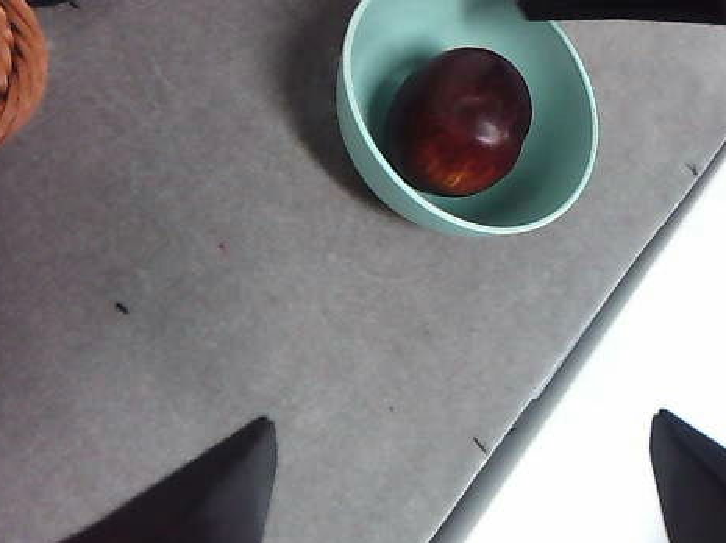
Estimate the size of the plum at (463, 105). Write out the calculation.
Real size ~ 6.2 cm
Opposite edges: (441, 193), (477, 50)
Size in the image = sqrt((477 - 441)**2 + (193 - 50)**2) = 147 px
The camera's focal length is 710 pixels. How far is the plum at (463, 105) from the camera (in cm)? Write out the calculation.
Distance from the camera = focal length * real size / size in the image = 710 * 6.2 / 147 = 29.9 cm
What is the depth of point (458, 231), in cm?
28.8
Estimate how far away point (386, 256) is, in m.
0.320
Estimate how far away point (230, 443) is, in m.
0.108
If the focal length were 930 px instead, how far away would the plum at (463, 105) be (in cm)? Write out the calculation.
Distance from the camera = focal length * real size / size in the image = 930 * 6.2 / 147 = 39.2 cm
